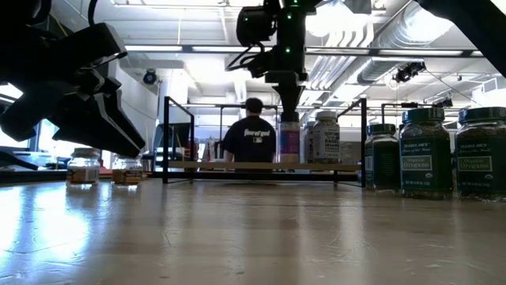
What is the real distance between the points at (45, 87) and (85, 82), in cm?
11.0
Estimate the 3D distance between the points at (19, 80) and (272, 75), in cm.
32.7
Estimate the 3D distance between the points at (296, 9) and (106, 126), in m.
0.380
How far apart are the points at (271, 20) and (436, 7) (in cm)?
28.6
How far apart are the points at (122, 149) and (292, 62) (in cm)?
33.9
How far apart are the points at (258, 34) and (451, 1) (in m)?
0.320
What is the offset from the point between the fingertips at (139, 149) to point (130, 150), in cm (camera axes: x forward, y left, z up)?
-2.3, 0.0, -0.1
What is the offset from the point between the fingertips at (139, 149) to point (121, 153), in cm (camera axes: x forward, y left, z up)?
-2.6, 0.9, -0.4
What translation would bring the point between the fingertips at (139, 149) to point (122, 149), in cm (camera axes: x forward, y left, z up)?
-2.7, 0.6, 0.1
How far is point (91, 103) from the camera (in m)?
0.248
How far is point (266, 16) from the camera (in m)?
0.485
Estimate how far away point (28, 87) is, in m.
0.194
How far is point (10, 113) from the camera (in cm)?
19.6
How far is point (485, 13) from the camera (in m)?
0.395
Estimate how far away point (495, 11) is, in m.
0.392
